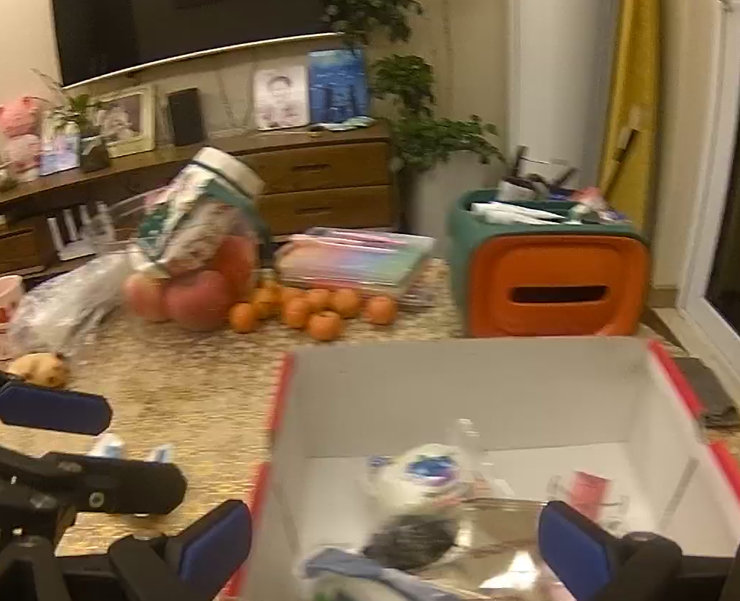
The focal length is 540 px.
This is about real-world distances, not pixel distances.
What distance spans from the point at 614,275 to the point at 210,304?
0.443 m

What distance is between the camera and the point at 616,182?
1447mm

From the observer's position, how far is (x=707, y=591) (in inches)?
2.77

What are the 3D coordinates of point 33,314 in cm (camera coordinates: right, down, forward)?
(-42.0, 0.2, 57.8)

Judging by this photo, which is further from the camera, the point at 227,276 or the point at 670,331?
the point at 670,331

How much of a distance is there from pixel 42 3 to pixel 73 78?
400 mm

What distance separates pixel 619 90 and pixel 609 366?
1252 millimetres

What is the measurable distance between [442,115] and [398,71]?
0.224 meters

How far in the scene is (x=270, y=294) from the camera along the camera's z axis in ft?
2.135

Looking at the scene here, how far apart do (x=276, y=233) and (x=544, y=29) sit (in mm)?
1084

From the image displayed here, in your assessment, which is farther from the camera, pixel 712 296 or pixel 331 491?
pixel 712 296

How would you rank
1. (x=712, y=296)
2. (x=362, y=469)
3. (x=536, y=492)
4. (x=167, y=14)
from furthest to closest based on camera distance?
(x=167, y=14), (x=712, y=296), (x=362, y=469), (x=536, y=492)

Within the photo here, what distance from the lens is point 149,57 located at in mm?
1781

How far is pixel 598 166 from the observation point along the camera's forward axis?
4.813 feet

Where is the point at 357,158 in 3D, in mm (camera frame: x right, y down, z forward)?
(-44, -457, 1685)

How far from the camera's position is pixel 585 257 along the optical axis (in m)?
0.473

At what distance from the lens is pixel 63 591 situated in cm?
6.2

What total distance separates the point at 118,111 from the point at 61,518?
2160 mm

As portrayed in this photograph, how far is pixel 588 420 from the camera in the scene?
40.4 centimetres

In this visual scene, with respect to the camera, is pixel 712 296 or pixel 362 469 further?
pixel 712 296

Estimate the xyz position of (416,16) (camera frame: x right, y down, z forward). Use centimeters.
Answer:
(14.1, -97.3, 164.5)

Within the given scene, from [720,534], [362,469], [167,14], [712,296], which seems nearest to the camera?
[720,534]

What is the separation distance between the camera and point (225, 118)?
197.6cm
